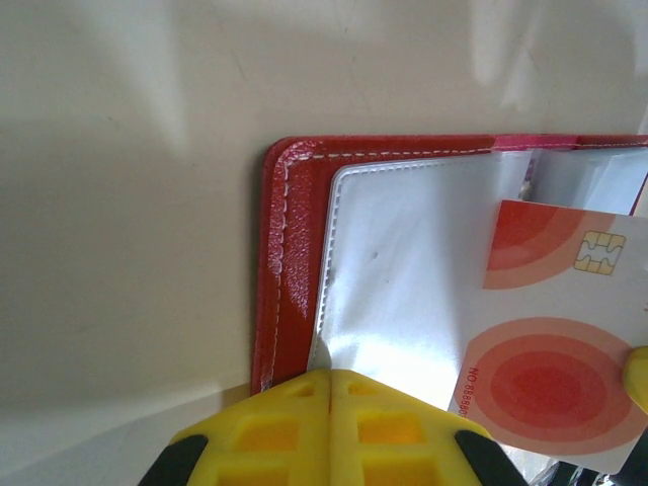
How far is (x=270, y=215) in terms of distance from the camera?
68 millimetres

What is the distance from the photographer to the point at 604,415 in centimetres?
11.4

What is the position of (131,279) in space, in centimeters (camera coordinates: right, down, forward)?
(-3.0, 0.6, 6.2)

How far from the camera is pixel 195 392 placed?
78mm

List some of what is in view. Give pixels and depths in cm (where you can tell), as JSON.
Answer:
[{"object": "credit card", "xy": [547, 345], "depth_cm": 11.4}, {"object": "clear sleeve", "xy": [405, 263]}, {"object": "table", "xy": [123, 203], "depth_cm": 5.7}, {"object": "opened card holder", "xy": [285, 263], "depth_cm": 7.3}]

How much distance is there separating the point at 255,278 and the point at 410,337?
0.051 meters

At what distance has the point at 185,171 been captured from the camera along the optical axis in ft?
0.198

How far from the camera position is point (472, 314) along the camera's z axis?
0.120 metres

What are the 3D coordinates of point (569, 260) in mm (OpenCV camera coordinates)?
(63, 5, 102)

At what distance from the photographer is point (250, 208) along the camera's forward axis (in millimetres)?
69

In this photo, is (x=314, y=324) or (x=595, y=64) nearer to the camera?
(x=314, y=324)

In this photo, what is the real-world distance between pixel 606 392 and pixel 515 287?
3.9 cm

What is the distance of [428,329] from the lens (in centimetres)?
11.0

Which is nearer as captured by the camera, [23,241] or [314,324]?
[23,241]

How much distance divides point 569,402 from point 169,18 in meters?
0.138

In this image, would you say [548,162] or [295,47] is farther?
[548,162]

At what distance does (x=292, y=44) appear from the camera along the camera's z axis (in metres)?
0.062

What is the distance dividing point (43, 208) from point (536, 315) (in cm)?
11.7
